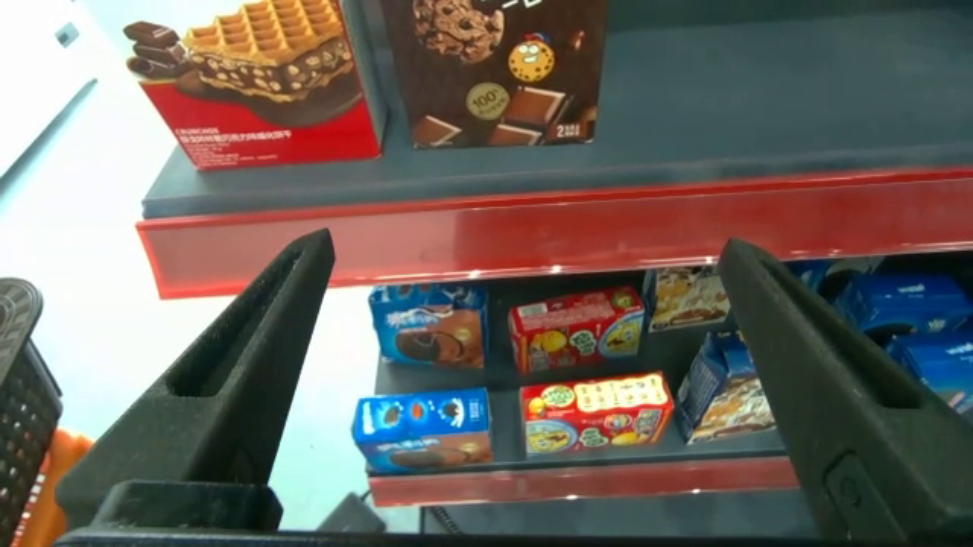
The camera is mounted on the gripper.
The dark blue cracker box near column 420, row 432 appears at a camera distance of 0.460 metres.
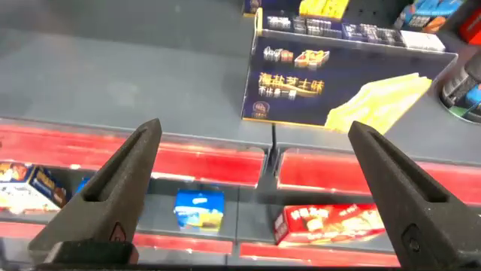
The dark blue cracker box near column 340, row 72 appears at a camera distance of 0.213 metres.
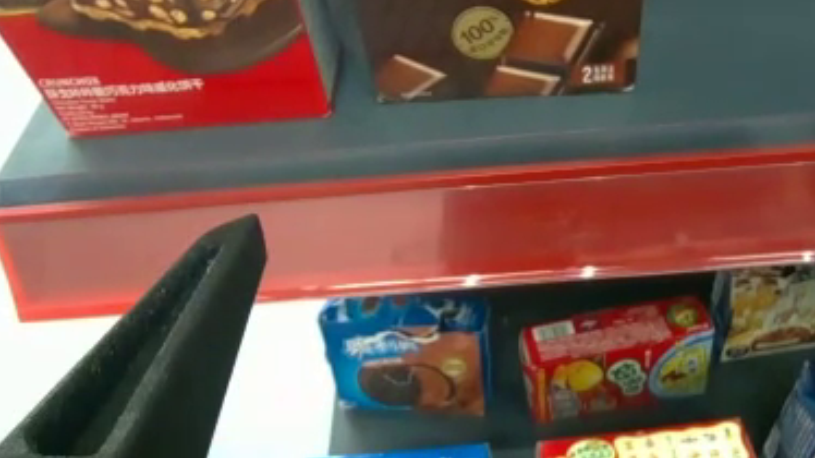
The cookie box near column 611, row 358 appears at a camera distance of 0.532 metres.
